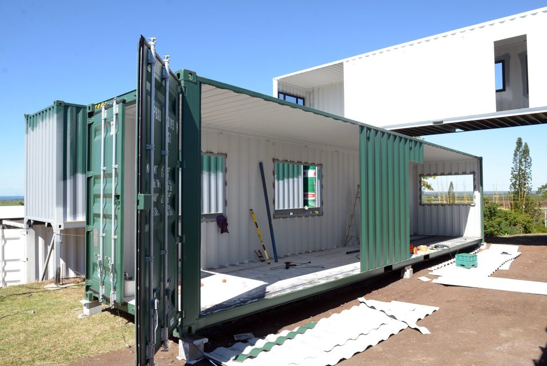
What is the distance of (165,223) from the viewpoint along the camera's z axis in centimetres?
375

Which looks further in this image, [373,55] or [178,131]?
[373,55]

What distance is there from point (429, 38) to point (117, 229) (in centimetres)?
1101

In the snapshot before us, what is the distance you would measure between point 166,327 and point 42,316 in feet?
10.1

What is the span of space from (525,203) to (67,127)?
2142 cm

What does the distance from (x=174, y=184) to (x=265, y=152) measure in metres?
4.59

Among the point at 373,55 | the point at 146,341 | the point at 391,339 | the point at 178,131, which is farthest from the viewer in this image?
the point at 373,55

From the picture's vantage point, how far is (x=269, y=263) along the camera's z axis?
779cm

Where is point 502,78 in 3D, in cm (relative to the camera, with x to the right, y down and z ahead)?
(719, -327, 1247)

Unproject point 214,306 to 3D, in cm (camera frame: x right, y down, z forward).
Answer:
(-70, 146, 471)

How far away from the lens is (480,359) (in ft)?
14.7

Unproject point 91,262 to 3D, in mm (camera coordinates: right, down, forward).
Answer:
(-2444, 1059, 5340)

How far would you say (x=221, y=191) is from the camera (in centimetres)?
755

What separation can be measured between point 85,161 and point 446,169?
36.1 ft

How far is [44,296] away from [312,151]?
20.5ft

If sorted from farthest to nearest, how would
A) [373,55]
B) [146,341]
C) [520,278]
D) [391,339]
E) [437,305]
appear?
[373,55]
[520,278]
[437,305]
[391,339]
[146,341]

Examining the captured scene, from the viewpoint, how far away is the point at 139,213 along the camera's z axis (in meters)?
3.20

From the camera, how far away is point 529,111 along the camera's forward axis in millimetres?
10393

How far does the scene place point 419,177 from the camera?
13908 millimetres

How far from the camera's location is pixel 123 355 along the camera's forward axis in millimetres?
4405

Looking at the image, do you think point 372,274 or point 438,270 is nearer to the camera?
point 372,274

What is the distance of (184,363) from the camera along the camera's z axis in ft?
13.9
